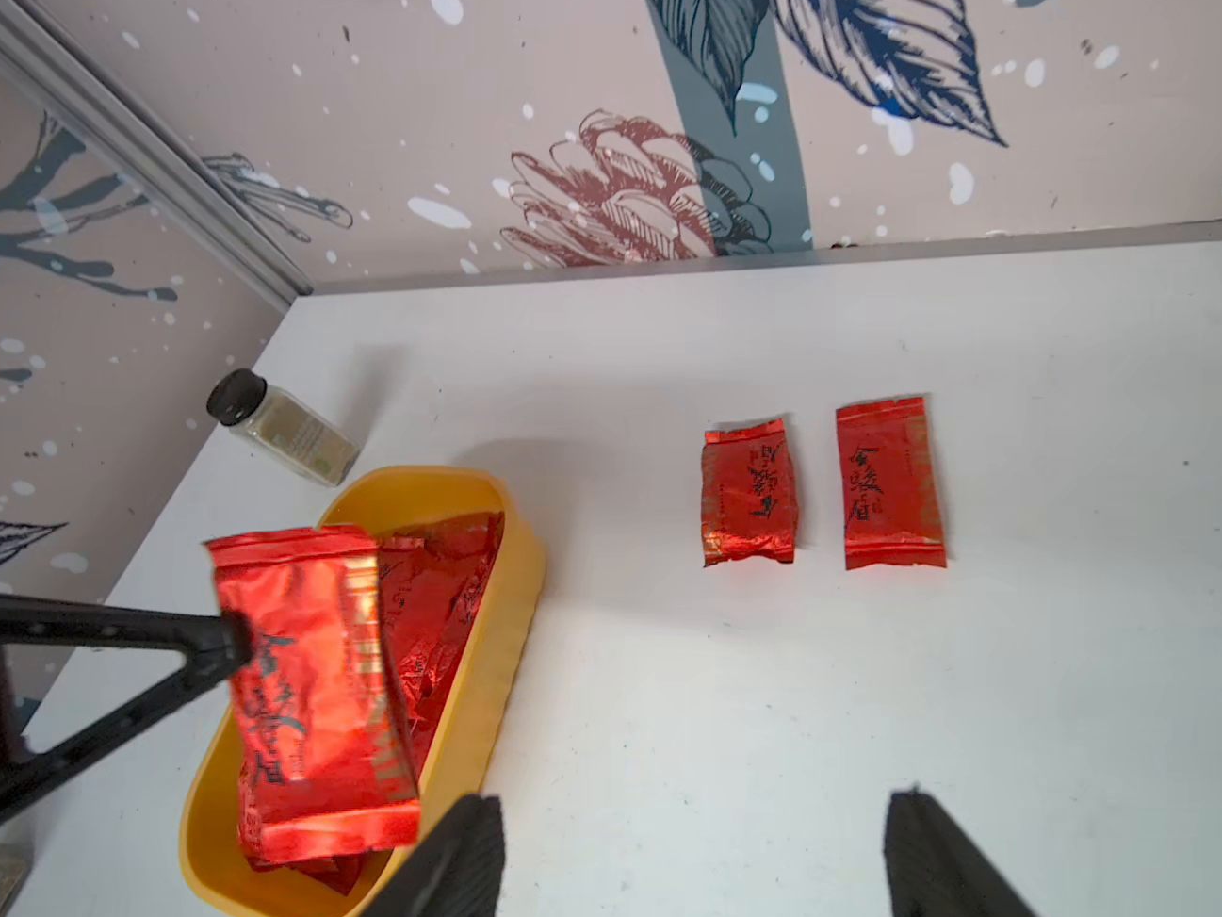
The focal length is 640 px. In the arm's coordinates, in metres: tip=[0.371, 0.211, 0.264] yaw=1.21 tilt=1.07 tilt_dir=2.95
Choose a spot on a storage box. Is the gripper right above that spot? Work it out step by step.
Storage box: pixel (491, 665)
Where the gripper would land: (850, 884)
Gap right in the picture ~ -0.190 m
Gap up in the picture ~ 0.101 m
Picture right, in the arm's axes = (cos(yaw), sin(yaw)) = (cos(1.21), sin(1.21)) = (0.353, 0.936)
Picture up, in the arm's axes = (-sin(yaw), cos(yaw)) = (-0.936, 0.353)
Move = gap right * picture right + gap up * picture up = -0.190 * (0.353, 0.936) + 0.101 * (-0.936, 0.353) = (-0.162, -0.142) m
New position = tip + move = (0.371, 0.211) + (-0.162, -0.142) = (0.209, 0.069) m
Distance to move = sqrt((-0.162)**2 + (-0.142)**2) = 0.215 m
Lined up (within 0.02 m)? 0.215 >= 0.02, so no
